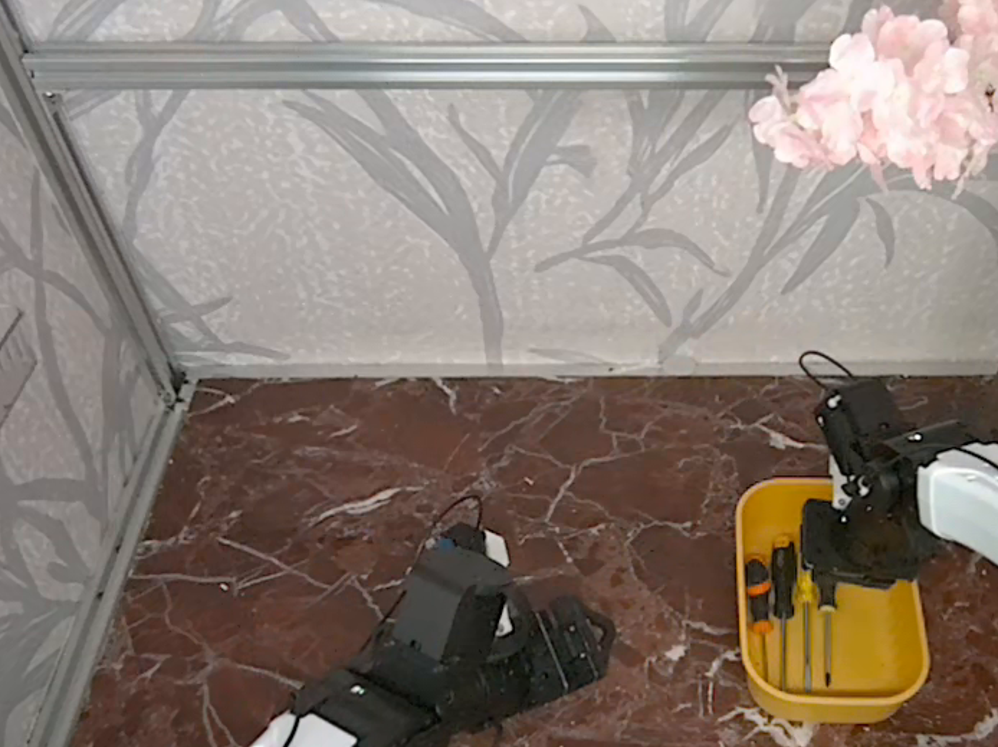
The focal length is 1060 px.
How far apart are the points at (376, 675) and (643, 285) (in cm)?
63.8
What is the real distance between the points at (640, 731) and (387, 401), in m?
0.49
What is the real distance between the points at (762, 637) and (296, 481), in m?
0.52
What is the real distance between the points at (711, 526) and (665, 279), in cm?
28.5
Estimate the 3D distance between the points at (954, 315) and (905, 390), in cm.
10.2
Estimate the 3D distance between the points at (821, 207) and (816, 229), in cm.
2.7
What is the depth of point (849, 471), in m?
0.87
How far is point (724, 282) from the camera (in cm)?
118.2
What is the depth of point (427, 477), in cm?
113.9
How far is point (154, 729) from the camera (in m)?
0.95
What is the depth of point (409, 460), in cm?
115.1
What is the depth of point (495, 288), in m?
1.18
